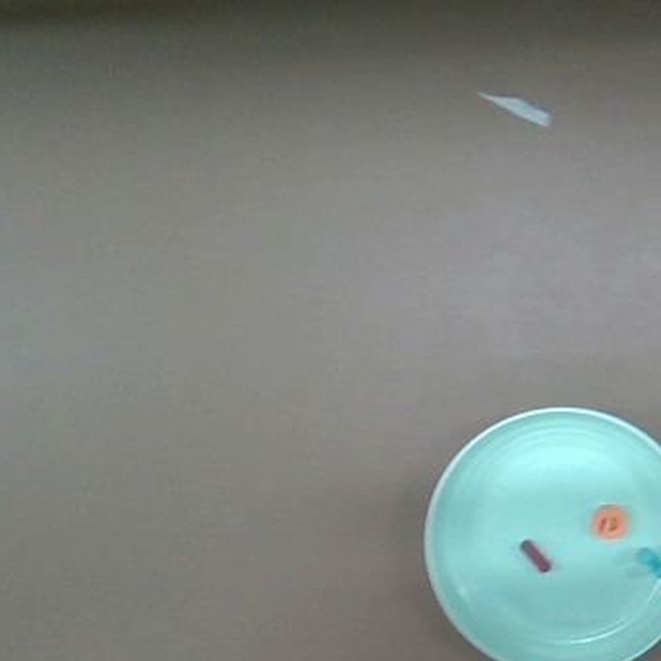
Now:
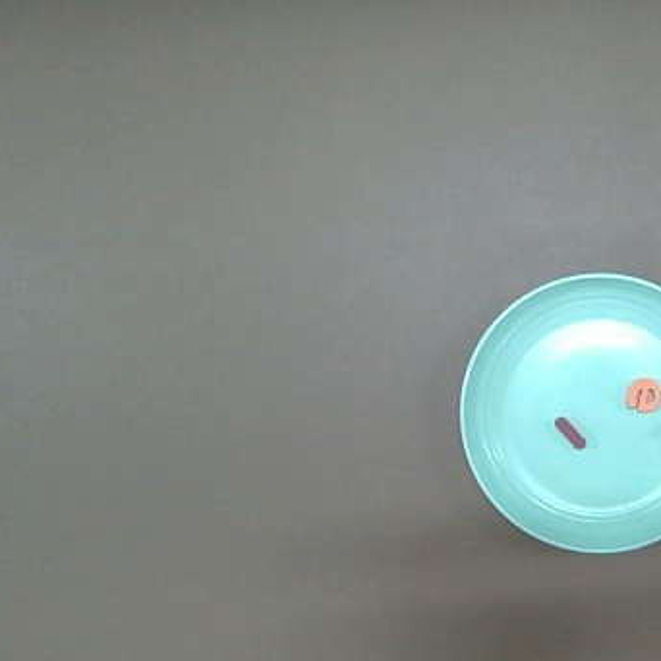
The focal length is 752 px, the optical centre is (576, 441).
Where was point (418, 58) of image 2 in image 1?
[395, 189]
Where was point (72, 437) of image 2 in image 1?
[49, 544]
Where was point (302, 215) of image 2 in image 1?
[278, 337]
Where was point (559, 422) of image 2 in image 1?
[525, 545]
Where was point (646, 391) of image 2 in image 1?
[611, 518]
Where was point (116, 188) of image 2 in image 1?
[100, 306]
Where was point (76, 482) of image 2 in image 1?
[52, 587]
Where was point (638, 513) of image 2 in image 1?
[600, 637]
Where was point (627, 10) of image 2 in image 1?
[601, 147]
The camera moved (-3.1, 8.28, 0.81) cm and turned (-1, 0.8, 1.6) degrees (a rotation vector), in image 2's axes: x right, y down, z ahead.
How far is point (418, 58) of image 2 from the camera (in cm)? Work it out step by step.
In image 1: (395, 189)
Lens distortion: small
With the camera's turn undone = (395, 189) rotated by (1, -0.8, -1.6) degrees = (376, 179)
Disparity in y = 179 - 58 = 121 px
Pixels from centre = 179 - 441 = -262 px
Depth = (focal length · move down - pixels from centre · move ahead) / disparity = (752 · 8.28 - (-262) · 0.81) / 121 = (6226.56 - (-212.22)) / 121 = 6438.78 / 121 = 53.2 cm
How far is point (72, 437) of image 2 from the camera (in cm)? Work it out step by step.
In image 1: (49, 544)
Lens distortion: small
With the camera's turn undone = (49, 544) rotated by (1, -0.8, -1.6) degrees = (37, 547)
Disparity in y = 547 - 437 = 110 px
Pixels from centre = 547 - 441 = 106 px
Depth = (focal length · move down - pixels from centre · move ahead) / disparity = (752 · 8.28 - 106 · 0.81) / 110 = (6226.56 - 85.86) / 110 = 6140.7 / 110 = 55.8 cm
